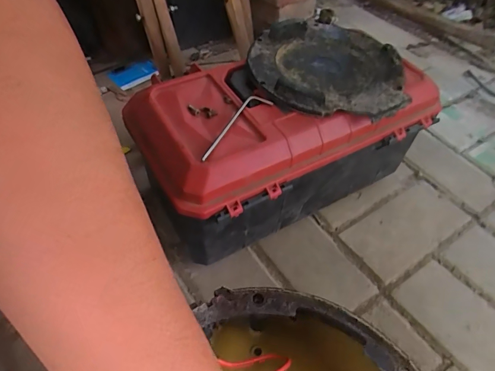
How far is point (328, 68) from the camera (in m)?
0.438
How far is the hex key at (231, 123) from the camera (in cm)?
38.0
